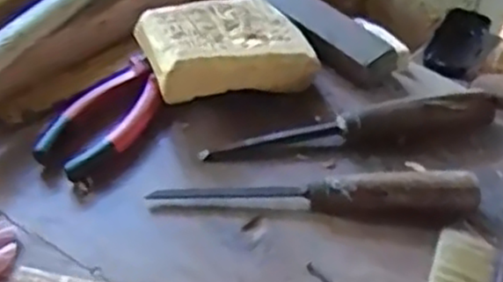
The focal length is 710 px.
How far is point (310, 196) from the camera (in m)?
0.50
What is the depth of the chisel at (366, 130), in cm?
56.4
